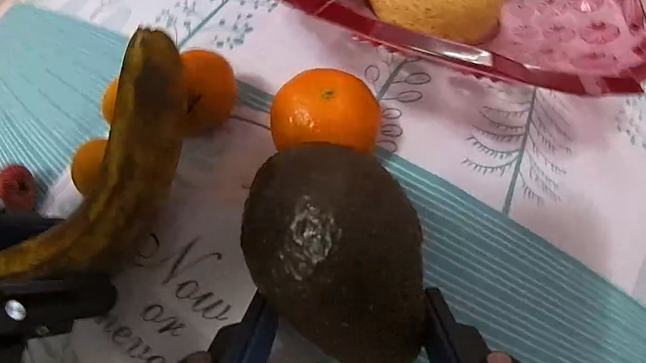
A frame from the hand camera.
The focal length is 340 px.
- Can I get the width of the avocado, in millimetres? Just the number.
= 51
